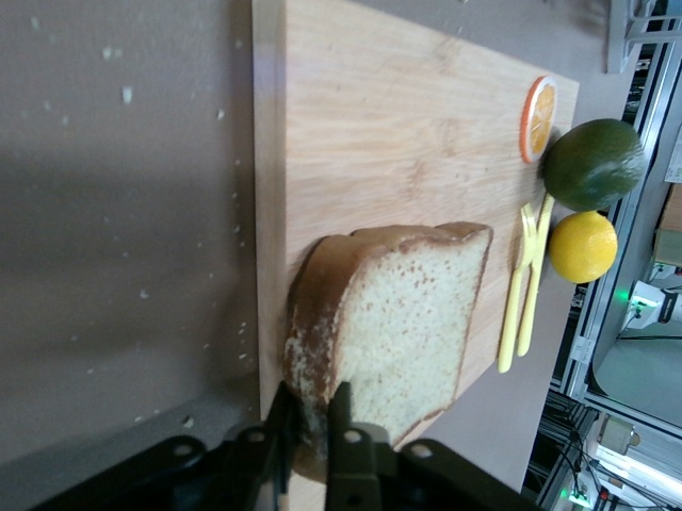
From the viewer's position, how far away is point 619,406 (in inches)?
47.86

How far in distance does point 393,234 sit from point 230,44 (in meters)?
0.086

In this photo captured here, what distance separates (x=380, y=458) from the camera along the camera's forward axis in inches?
4.51

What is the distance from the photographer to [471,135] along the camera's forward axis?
0.733 feet

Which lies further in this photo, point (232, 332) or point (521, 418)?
point (521, 418)

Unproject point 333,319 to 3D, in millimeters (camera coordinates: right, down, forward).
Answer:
(-3, 20, 133)

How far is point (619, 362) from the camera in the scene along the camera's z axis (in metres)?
1.458

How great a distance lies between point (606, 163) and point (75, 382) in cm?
32.7

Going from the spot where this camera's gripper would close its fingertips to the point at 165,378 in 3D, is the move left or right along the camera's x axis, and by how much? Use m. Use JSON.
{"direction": "left", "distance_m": 0.049}

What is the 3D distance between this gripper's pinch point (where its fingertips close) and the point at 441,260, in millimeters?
79

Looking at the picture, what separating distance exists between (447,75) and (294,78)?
3.74 inches

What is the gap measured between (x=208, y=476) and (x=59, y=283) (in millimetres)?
64

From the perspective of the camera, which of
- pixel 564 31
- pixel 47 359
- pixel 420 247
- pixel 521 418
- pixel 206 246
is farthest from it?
pixel 521 418

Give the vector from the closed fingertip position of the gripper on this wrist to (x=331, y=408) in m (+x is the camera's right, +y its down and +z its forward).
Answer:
(0.007, -0.009, -0.027)

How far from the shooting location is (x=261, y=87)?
0.131 meters

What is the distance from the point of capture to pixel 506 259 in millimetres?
317

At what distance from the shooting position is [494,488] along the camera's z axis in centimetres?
9.6

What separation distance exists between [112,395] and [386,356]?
97 millimetres

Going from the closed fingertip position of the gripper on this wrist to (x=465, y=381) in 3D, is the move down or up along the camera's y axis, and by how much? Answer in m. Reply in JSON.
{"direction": "down", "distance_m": 0.036}

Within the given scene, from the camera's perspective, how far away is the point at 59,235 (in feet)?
0.342

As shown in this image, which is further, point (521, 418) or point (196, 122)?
point (521, 418)

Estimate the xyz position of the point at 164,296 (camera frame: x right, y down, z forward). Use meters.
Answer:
(-0.057, 0.012, 0.130)

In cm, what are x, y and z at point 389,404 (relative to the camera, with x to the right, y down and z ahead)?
(2.0, 6.5, 18.1)

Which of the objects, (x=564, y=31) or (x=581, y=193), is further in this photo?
(x=564, y=31)

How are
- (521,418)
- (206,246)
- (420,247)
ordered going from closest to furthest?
(206,246) → (420,247) → (521,418)

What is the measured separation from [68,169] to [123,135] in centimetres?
1.6

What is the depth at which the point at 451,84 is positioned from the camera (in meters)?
0.195
